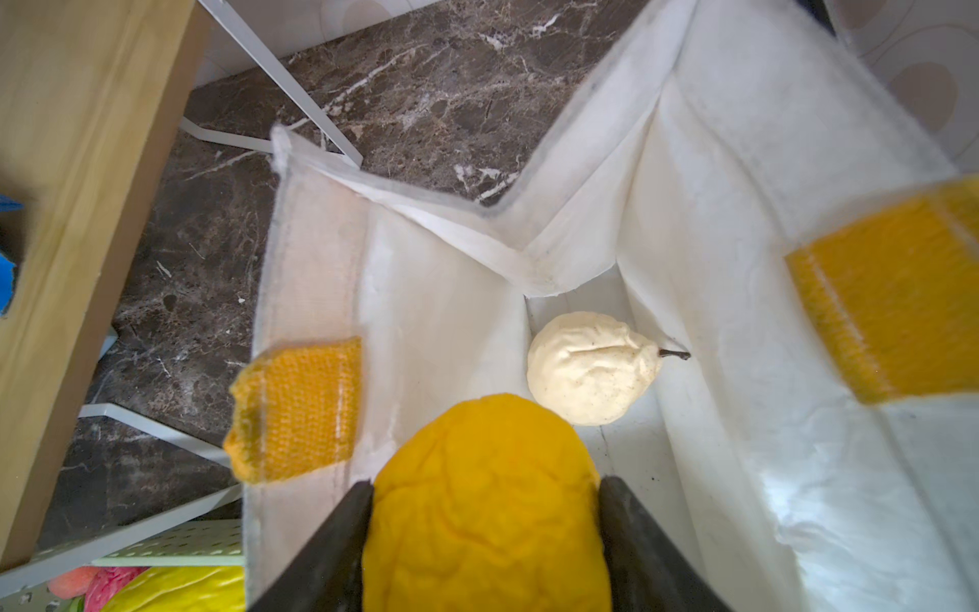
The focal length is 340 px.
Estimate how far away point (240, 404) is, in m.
0.100
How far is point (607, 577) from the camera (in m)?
0.076
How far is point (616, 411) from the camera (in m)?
0.212
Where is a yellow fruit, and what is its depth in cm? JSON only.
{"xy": [484, 536], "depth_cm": 7.1}
